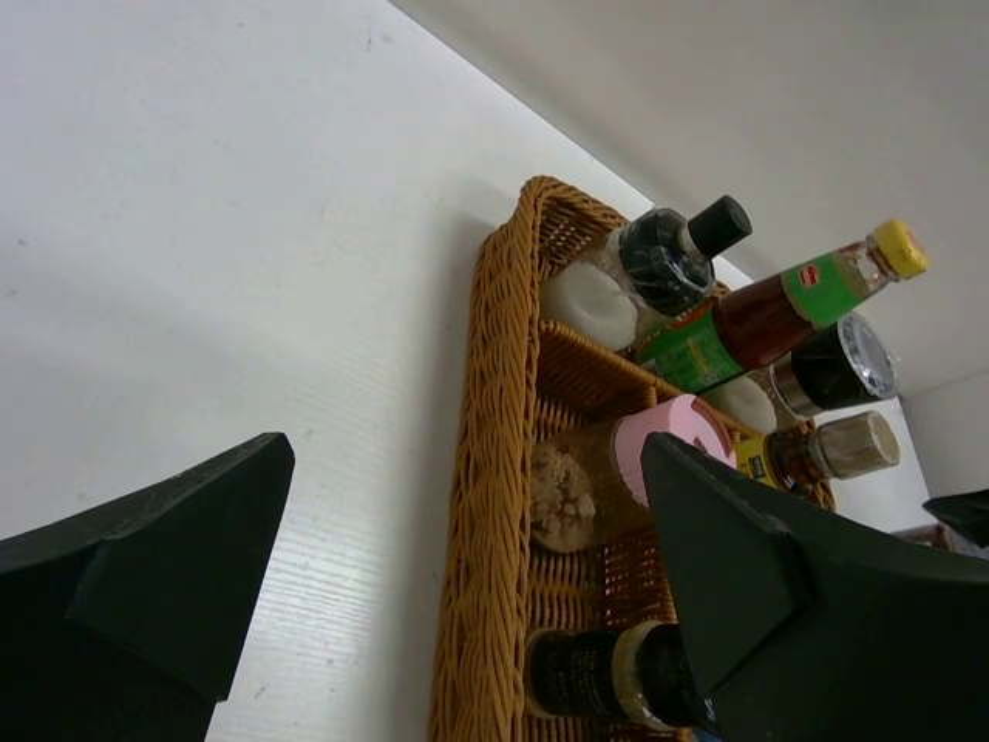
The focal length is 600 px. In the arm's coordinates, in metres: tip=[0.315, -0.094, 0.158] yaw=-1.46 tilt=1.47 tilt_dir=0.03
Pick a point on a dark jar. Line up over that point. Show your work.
Dark jar: pixel (611, 673)
Going straight down, the gripper lands at: (262, 570)
Offset right in the image ≈ 0.117 m
Offset up in the image ≈ -0.039 m
Image right, in the arm's axes = (cos(yaw), sin(yaw)) = (cos(-1.46), sin(-1.46)) = (0.111, -0.994)
Image up, in the arm's axes = (-sin(yaw), cos(yaw)) = (0.994, 0.111)
Move = offset right · image right + offset up · image up = 0.117 · (0.111, -0.994) + (-0.039) · (0.994, 0.111) = (-0.026, -0.121) m
Target = tip + move = (0.315, -0.094) + (-0.026, -0.121) = (0.289, -0.215) m
Length of the move = √((-0.026)² + (-0.121)²) = 0.124 m
Lined up already (within 0.02 m)? 0.124 ≥ 0.02, so no
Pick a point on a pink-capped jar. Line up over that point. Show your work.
Pink-capped jar: pixel (618, 466)
Going straight down, the gripper lands at: (262, 570)
Offset right in the image ≈ 0.125 m
Offset up in the image ≈ 0.047 m
Image right, in the arm's axes = (cos(yaw), sin(yaw)) = (cos(-1.46), sin(-1.46)) = (0.111, -0.994)
Image up, in the arm's axes = (-sin(yaw), cos(yaw)) = (0.994, 0.111)
Move = offset right · image right + offset up · image up = 0.125 · (0.111, -0.994) + 0.047 · (0.994, 0.111) = (0.061, -0.119) m
Target = tip + move = (0.315, -0.094) + (0.061, -0.119) = (0.376, -0.213) m
Length of the move = √(0.061² + (-0.119)²) = 0.134 m
Lined up already (within 0.02 m)? 0.134 ≥ 0.02, so no
